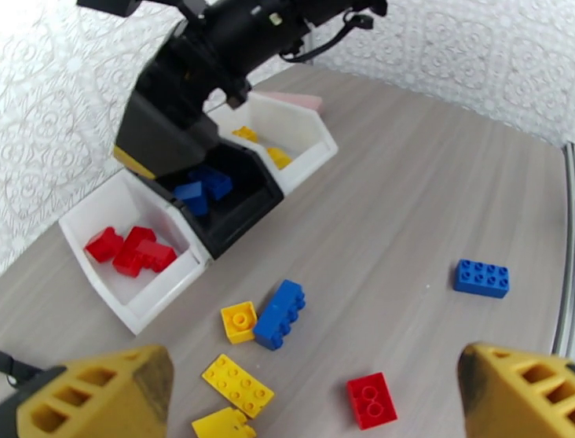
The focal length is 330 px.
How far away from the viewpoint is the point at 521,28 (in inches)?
17.58

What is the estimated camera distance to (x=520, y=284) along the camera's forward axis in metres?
0.307

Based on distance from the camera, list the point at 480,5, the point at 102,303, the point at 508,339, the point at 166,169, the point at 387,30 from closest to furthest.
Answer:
1. the point at 166,169
2. the point at 508,339
3. the point at 102,303
4. the point at 480,5
5. the point at 387,30

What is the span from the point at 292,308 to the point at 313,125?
10.65 inches

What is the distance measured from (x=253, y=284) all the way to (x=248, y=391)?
4.87 inches

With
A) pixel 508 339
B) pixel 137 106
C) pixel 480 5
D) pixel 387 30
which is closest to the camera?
pixel 137 106

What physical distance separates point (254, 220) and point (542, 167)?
0.509 meters

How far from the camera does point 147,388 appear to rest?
7.7 cm

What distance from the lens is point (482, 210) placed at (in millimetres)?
393

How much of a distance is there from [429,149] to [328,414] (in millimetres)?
427

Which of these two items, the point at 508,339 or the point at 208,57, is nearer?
the point at 208,57

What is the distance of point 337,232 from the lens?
392 mm

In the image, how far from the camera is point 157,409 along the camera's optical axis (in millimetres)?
81

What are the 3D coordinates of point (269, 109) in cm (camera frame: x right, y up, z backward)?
(-2.9, 17.1, -49.6)

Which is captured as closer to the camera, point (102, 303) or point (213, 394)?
point (213, 394)

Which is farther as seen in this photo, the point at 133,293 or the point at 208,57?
the point at 133,293

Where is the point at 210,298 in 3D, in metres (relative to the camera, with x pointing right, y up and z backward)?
(-0.085, -0.086, -0.344)

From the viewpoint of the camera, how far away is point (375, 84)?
0.686m

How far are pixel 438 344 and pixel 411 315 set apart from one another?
43 mm

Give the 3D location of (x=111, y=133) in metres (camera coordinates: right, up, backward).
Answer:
(-0.329, 0.154, -0.524)

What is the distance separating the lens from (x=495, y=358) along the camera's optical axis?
0.072m

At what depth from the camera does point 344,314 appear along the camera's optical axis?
0.317 metres

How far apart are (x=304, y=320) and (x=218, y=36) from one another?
0.861 ft
